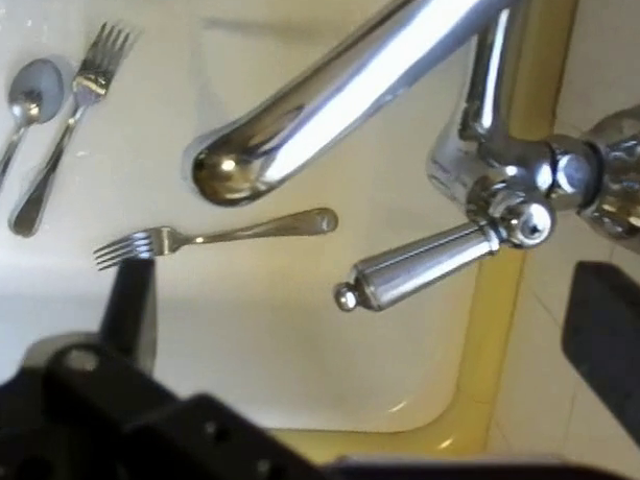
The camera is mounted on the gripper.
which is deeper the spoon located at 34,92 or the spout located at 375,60 spoon
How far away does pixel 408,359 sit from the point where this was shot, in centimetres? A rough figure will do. 58
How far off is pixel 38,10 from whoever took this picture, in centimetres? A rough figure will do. 57
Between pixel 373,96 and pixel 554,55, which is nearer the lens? pixel 373,96
